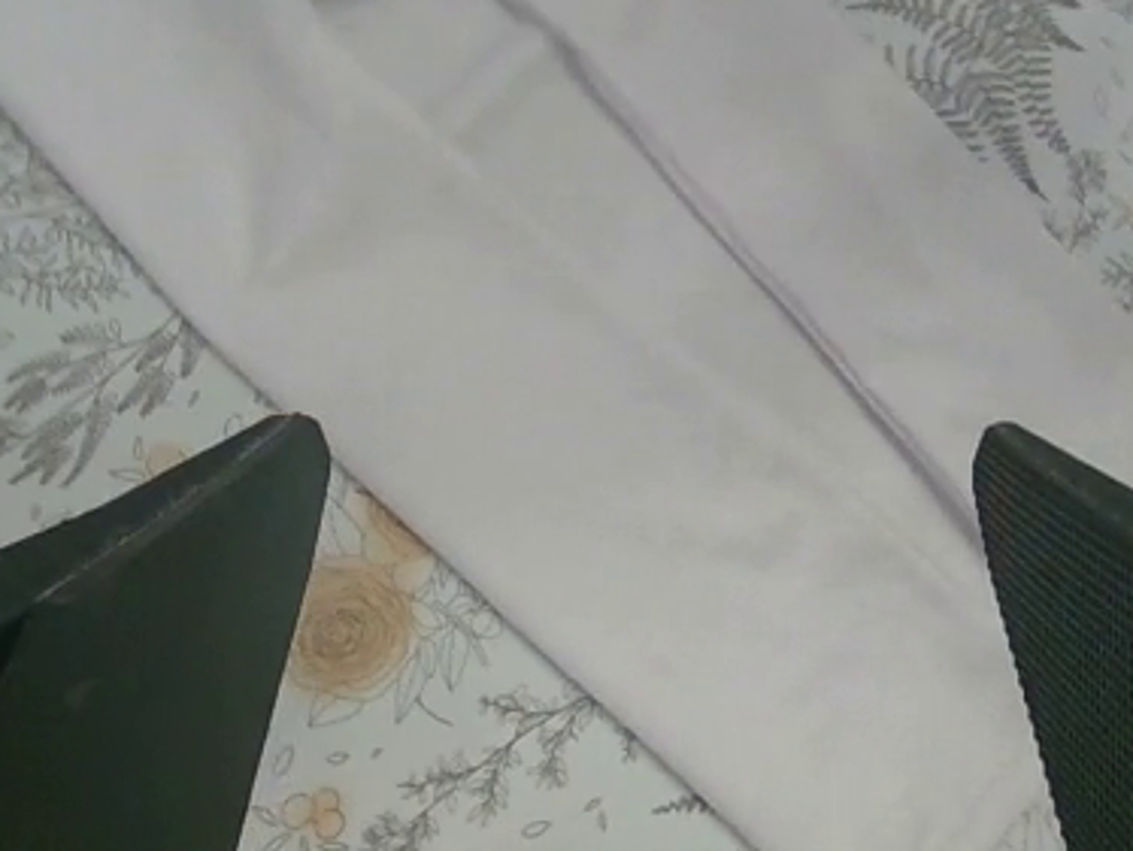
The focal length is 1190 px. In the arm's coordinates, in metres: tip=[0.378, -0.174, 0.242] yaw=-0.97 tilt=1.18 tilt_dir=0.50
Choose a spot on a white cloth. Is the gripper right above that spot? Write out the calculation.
White cloth: at (631, 283)
Where the gripper would land: (472, 565)
Offset right in the image ≈ 0.048 m
Offset up in the image ≈ 0.093 m
Image right, in the arm's axes = (cos(yaw), sin(yaw)) = (cos(-0.97), sin(-0.97)) = (0.565, -0.825)
Image up, in the arm's axes = (-sin(yaw), cos(yaw)) = (0.825, 0.565)
Move = offset right * image right + offset up * image up = 0.048 * (0.565, -0.825) + 0.093 * (0.825, 0.565) = (0.104, 0.013) m
New position = tip + move = (0.378, -0.174) + (0.104, 0.013) = (0.482, -0.161) m
Length of the move = sqrt(0.104^2 + 0.013^2) = 0.105 m
Lined up (within 0.02 m)? 0.105 >= 0.02, so no
